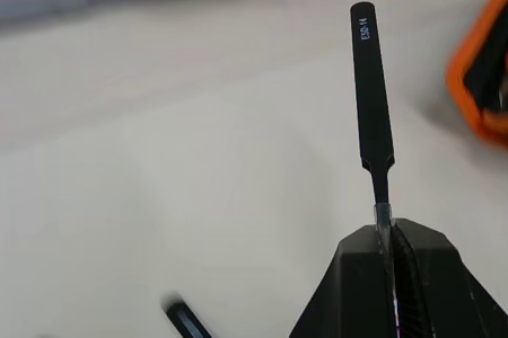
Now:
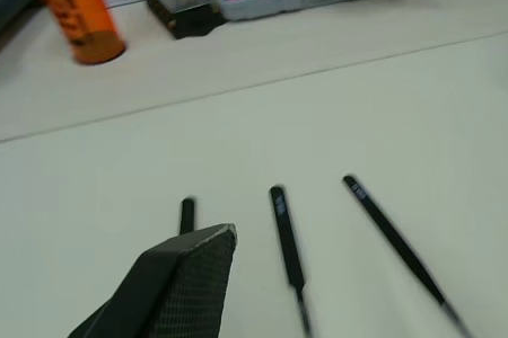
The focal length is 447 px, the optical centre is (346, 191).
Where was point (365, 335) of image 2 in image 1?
out of view
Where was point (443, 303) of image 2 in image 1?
out of view
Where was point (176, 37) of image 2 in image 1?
out of view
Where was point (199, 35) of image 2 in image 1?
out of view
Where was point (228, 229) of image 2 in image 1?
on the gripper
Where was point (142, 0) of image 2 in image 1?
out of view
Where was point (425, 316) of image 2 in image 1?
out of view
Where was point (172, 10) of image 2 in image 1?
out of view
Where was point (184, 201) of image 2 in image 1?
out of view
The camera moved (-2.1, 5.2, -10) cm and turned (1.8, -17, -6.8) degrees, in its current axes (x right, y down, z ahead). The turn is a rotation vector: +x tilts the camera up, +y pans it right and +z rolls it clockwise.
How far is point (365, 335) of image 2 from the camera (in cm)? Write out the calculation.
Match in image 1: out of view, so can't triangulate
Estimated depth: about 20.0 cm
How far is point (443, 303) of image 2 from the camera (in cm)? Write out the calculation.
Match in image 1: out of view, so can't triangulate
Estimated depth: about 20.8 cm
